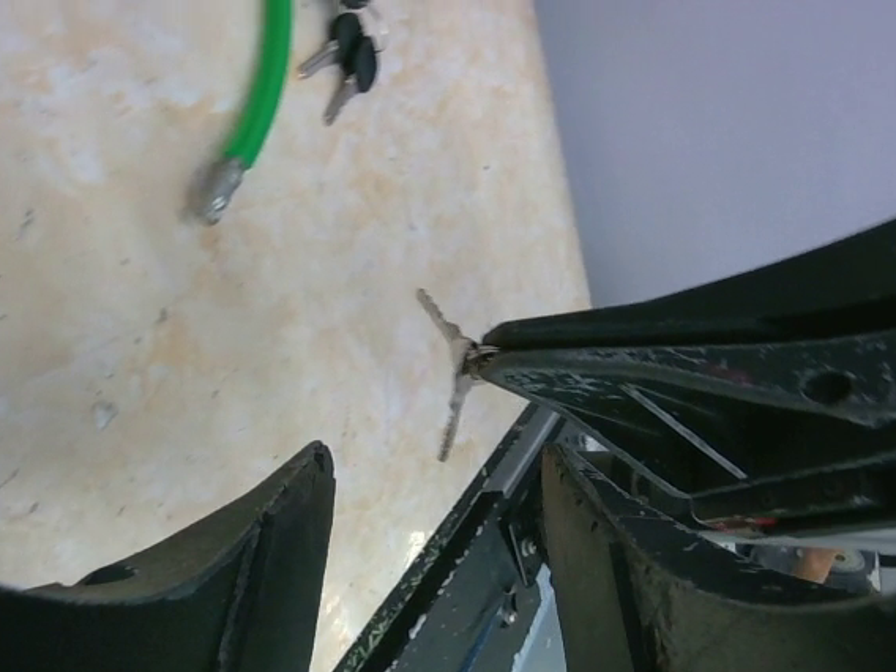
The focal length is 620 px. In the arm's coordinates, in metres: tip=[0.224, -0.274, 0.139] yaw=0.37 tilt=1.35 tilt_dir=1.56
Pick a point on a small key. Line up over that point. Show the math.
Small key: pixel (362, 63)
Going straight down, the gripper lands at: (135, 485)
Gap right in the picture: about 0.085 m
Gap up in the picture: about 0.233 m
Picture right, in the arm's axes = (cos(yaw), sin(yaw)) = (cos(0.37), sin(0.37)) = (0.932, 0.362)
Picture up, in the arm's axes = (-sin(yaw), cos(yaw)) = (-0.362, 0.932)
Move = gap right * picture right + gap up * picture up = 0.085 * (0.932, 0.362) + 0.233 * (-0.362, 0.932) = (-0.005, 0.248) m
Goal = tip + move = (0.224, -0.274) + (-0.005, 0.248) = (0.219, -0.026) m
Length of the move = sqrt((-0.005)^2 + 0.248^2) = 0.248 m
Lined up to begin with (within 0.02 m)? 0.248 >= 0.02, so no
